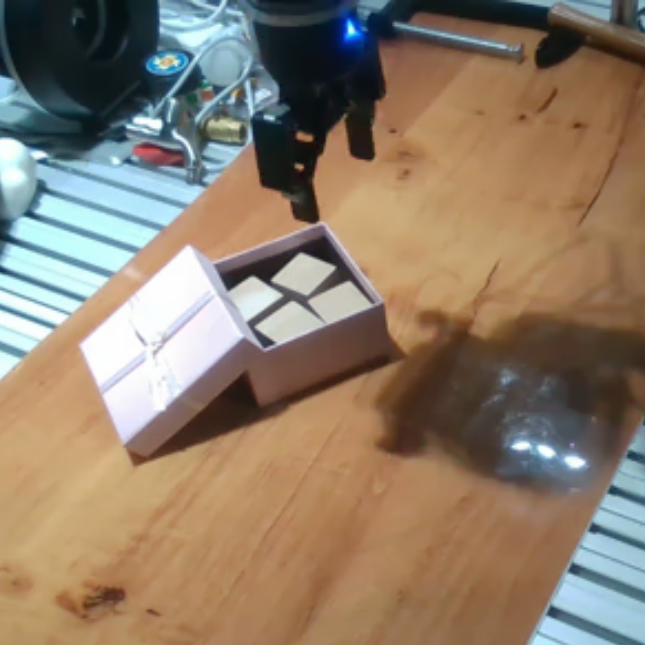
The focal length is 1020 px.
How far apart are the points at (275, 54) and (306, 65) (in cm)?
2.4
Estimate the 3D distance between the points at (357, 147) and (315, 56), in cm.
14.8
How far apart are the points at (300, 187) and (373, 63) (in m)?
0.12
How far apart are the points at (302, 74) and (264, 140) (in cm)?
5.4
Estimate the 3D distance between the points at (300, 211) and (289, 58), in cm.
12.2
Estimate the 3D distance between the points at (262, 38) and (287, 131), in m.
0.07
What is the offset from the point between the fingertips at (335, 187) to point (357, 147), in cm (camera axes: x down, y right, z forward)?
-3.7, 1.6, 1.9
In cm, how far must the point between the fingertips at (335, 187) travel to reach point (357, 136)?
4.9
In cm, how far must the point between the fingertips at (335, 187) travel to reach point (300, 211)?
5.8
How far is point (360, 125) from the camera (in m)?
0.84
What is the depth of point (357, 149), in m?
0.86
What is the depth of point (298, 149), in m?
0.77
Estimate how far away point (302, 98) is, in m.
0.74
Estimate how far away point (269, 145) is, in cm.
74.2
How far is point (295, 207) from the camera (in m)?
0.79
